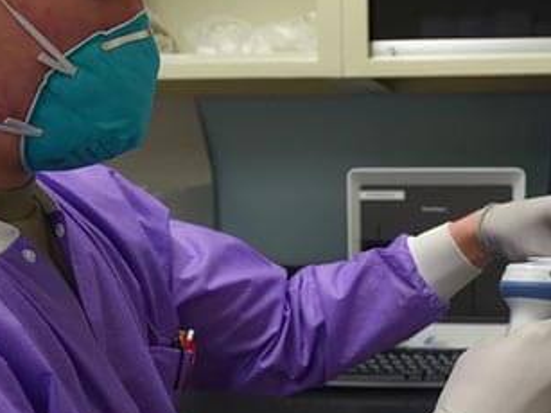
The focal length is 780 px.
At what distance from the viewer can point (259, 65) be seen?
4.18 ft

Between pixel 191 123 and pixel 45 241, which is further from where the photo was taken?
pixel 191 123

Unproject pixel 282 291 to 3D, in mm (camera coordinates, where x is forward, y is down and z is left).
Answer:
(1028, 113, -10)

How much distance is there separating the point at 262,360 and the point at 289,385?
0.06 metres

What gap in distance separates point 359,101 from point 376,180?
31 cm

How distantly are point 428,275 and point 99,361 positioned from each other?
18.1 inches

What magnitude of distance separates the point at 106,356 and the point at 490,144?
1.03 metres

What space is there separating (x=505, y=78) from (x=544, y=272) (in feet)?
2.10

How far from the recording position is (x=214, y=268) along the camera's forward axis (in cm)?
101

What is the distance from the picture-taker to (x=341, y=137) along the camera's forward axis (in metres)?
1.62

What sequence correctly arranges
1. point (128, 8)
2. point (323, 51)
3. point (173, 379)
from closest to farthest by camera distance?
point (128, 8) → point (173, 379) → point (323, 51)

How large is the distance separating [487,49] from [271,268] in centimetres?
50

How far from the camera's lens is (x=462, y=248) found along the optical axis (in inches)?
39.4

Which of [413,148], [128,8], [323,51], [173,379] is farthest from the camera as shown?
[413,148]

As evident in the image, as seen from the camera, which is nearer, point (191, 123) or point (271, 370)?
point (271, 370)

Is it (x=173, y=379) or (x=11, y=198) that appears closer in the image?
(x=11, y=198)

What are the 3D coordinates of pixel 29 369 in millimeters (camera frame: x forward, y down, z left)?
(584, 117, 174)

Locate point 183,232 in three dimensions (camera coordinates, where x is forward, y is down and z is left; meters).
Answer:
(1.03, 0.03, 0.12)

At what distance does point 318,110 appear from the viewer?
5.35ft

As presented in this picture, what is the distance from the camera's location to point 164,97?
1.66m

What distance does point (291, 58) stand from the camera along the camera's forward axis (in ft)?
4.17

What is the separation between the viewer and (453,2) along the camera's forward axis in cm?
124

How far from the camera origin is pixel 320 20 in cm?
125
